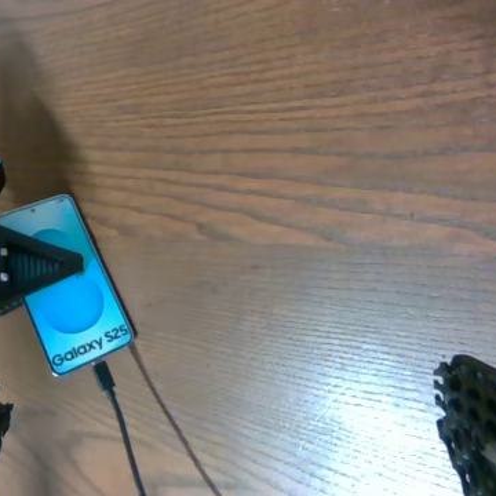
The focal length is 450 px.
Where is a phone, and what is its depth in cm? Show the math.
Position in the image: (76, 309)
Edges: (25, 297), (103, 266)
Apparent span = sqrt((103 - 25)^2 + (297 - 266)^2) = 84 px
Physical span ≈ 6.7 cm
Distance from the camera = focal length * physical span / apparent span = 450 * 6.7 / 84 = 35.9 cm
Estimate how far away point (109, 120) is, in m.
0.37
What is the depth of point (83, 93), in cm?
38.7
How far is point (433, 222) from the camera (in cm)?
24.3
